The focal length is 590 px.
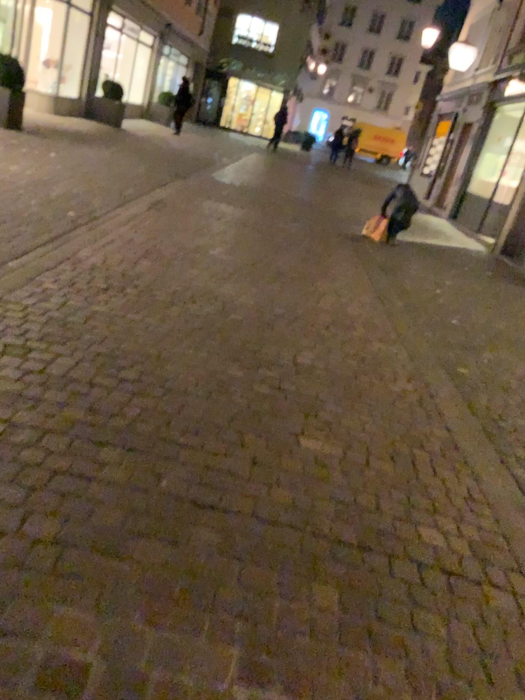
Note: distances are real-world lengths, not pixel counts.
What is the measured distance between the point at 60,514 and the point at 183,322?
190cm

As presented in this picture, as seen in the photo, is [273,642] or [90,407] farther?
[90,407]

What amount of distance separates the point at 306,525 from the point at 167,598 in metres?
0.62

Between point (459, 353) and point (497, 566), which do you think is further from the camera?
point (459, 353)

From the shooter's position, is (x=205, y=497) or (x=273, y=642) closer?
(x=273, y=642)

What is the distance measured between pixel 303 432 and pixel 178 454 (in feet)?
2.22

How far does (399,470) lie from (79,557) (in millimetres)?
1520

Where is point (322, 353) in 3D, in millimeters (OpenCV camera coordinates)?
(390, 66, 3740)

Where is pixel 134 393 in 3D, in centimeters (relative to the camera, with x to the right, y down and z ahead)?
(-57, 23, 261)

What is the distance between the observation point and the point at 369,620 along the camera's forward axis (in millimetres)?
1734

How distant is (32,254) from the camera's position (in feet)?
13.7

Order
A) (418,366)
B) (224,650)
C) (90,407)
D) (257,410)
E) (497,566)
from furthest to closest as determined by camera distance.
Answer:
(418,366) → (257,410) → (90,407) → (497,566) → (224,650)

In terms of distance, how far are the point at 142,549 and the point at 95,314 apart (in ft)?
6.24

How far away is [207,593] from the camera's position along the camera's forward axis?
165cm

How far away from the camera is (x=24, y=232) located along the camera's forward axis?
4617 mm

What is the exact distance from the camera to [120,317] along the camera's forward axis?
341 centimetres

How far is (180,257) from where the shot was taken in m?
4.98

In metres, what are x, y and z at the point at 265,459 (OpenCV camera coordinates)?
(0.01, 0.48, 2.38)

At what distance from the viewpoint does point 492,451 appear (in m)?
3.17

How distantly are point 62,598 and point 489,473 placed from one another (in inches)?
85.4

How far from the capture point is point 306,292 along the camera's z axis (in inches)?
194

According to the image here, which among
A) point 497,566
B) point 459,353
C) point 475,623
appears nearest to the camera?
point 475,623

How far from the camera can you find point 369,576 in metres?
1.91
